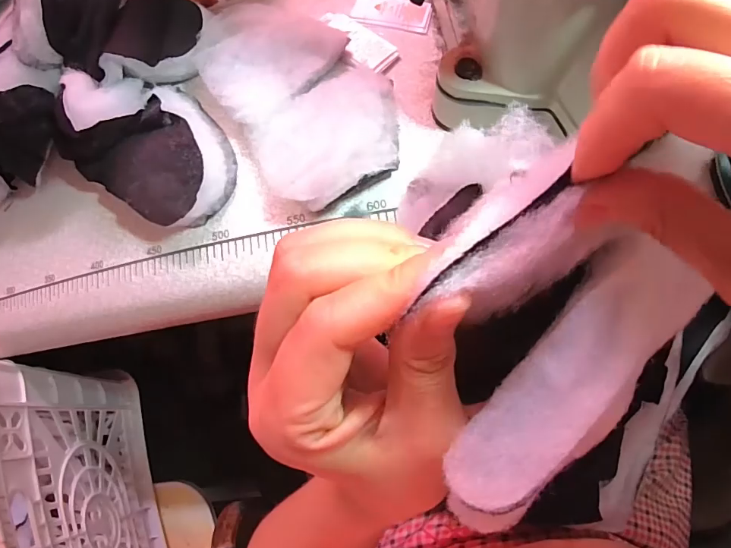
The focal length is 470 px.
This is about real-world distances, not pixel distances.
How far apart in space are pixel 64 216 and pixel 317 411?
295mm

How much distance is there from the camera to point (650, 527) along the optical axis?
1.004ft

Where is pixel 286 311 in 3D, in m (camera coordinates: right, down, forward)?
(-0.022, 0.010, 0.128)

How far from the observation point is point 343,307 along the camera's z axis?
11.7cm

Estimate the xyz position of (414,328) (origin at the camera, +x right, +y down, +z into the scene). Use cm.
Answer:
(1.2, 1.4, 11.7)

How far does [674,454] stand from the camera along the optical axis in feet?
1.170

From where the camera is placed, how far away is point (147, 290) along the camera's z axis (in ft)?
0.947

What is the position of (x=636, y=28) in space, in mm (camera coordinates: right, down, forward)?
(59, -58, 83)

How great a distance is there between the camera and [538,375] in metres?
0.126

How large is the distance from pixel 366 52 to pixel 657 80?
0.861 ft

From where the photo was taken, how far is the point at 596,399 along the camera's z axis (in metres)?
0.120

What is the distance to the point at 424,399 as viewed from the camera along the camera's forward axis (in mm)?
127

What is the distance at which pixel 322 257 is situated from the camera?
0.422ft

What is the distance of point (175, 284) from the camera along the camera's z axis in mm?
287
